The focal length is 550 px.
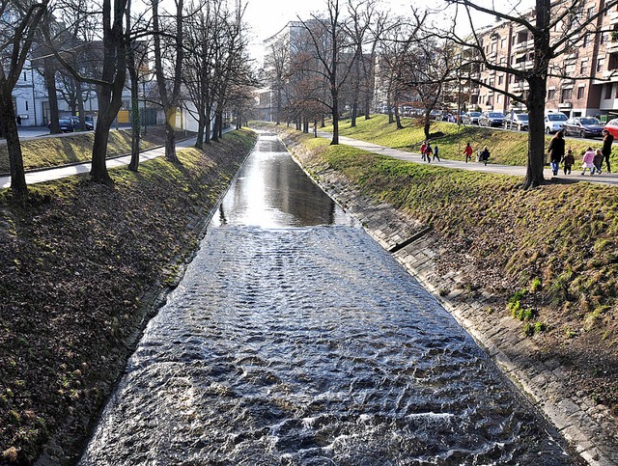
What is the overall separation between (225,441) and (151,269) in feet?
26.4

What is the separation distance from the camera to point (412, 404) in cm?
898

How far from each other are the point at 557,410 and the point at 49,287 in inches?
375

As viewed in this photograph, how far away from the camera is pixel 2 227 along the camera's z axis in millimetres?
11945

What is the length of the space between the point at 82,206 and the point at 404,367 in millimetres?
10622

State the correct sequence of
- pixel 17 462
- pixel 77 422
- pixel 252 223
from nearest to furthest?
pixel 17 462
pixel 77 422
pixel 252 223

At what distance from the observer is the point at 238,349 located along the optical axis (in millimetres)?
10859

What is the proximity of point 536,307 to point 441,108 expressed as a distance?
38727 mm

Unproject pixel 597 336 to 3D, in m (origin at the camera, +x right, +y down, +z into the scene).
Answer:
(5.15, 1.84, 9.74)

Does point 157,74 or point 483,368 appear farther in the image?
point 157,74

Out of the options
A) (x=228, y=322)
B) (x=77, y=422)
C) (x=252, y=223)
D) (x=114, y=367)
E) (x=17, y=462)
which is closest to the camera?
(x=17, y=462)

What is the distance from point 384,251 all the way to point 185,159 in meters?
18.4

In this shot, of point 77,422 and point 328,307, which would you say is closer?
point 77,422

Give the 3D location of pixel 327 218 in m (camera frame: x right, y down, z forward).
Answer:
(0.85, -0.65, 24.55)

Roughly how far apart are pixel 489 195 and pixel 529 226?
12.6 feet

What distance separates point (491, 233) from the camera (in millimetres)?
16078

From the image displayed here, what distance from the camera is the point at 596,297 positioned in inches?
419

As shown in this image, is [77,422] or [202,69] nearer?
[77,422]

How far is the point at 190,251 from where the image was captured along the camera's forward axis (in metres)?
18.6

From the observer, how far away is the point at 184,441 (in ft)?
25.7

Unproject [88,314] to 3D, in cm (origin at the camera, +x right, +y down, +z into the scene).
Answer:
(-437, 161, 1080)

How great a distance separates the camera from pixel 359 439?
26.4 feet

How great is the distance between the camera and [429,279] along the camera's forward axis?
617 inches
